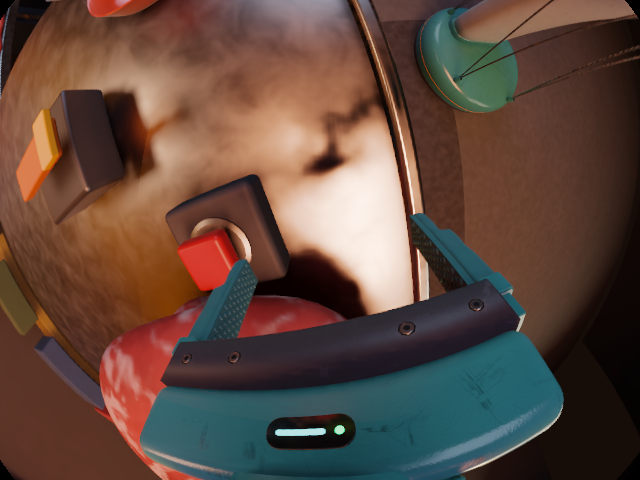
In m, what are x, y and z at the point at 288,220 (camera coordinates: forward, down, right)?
(0.260, -0.022, -0.035)

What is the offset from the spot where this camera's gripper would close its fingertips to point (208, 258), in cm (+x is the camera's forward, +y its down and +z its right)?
(3.5, 0.9, -10.3)

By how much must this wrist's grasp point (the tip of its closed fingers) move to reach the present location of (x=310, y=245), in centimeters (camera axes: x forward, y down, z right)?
(12.2, 0.0, -1.7)

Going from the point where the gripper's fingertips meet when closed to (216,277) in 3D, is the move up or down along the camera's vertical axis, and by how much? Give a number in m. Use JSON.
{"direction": "down", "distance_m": 0.027}

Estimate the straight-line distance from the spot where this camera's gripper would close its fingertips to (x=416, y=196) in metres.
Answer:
0.126

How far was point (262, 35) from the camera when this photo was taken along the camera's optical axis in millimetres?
167

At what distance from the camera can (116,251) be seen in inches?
11.00

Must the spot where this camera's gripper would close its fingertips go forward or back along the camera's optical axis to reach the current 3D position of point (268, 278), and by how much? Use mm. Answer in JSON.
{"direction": "forward", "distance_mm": 89}

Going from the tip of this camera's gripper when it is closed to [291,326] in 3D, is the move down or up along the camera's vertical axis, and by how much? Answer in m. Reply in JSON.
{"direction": "down", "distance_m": 0.071}

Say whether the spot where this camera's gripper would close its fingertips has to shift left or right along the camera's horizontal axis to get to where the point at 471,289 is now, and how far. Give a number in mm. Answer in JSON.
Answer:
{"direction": "right", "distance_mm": 38}

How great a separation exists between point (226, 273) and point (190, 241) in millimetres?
44

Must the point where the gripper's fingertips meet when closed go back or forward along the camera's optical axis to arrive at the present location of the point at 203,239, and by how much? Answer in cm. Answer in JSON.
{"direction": "forward", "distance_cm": 2.9}

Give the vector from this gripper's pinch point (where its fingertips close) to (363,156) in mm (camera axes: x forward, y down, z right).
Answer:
(76, -93, 39)

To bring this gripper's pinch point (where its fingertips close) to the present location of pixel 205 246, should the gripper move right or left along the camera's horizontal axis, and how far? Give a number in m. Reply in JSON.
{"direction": "left", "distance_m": 0.103}

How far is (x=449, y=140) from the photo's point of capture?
0.986 m

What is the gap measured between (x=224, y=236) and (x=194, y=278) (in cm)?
5.5

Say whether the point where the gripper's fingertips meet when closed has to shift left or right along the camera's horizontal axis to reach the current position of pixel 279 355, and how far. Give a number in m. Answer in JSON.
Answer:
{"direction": "left", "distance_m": 0.017}

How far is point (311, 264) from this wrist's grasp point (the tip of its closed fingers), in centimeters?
13.7

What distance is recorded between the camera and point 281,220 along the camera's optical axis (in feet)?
0.853

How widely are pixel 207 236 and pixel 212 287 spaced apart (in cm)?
5.2
